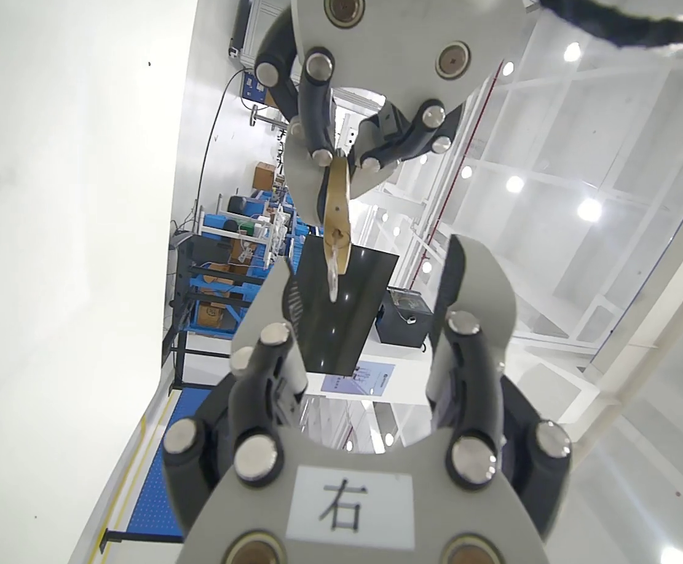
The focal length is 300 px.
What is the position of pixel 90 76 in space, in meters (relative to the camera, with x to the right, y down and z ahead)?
(-0.195, -0.158, 0.210)

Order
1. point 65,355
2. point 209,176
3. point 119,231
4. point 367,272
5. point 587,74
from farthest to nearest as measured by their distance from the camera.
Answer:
point 587,74 > point 209,176 > point 367,272 > point 119,231 > point 65,355

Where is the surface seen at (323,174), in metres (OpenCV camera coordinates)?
(-0.007, -0.046, 0.124)

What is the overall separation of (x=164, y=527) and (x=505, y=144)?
20.502 ft

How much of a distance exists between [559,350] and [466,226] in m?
2.729

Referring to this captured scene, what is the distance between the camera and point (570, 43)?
11.090 feet

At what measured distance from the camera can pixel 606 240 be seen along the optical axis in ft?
10.064

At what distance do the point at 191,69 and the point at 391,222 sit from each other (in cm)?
461.1

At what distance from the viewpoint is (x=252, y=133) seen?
12.674 ft

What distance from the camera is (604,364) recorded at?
2897 mm

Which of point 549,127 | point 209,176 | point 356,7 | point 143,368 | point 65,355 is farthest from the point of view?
point 549,127

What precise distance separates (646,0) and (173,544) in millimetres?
7041

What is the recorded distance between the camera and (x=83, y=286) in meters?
0.286

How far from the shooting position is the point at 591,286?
324.2 centimetres

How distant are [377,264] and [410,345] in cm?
173.5

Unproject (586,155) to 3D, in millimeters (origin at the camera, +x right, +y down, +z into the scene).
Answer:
(3043, -1560, 3276)

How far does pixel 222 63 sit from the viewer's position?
222.4cm

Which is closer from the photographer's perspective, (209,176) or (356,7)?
(356,7)

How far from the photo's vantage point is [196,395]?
11.636 ft

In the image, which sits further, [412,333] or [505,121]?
[505,121]

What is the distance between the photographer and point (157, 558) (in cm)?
227.4

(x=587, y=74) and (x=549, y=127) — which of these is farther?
(x=549, y=127)

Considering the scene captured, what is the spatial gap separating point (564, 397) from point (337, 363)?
2.576 metres
